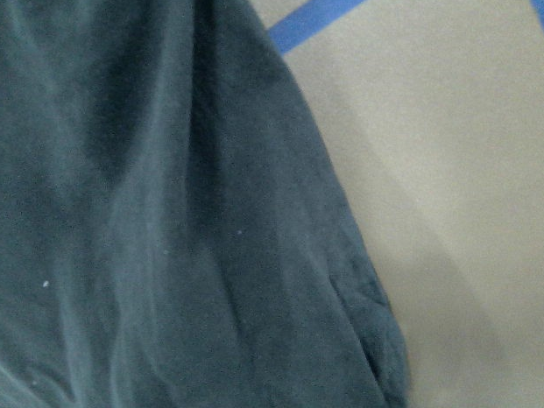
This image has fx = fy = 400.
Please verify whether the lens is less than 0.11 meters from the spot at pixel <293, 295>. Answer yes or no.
No

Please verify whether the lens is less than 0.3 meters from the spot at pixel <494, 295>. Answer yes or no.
Yes

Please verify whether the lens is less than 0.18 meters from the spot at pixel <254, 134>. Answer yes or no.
Yes

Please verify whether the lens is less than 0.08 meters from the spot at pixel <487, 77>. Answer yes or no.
No

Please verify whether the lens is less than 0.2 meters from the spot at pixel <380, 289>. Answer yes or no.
Yes

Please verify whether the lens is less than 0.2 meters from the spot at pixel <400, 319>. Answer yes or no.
Yes

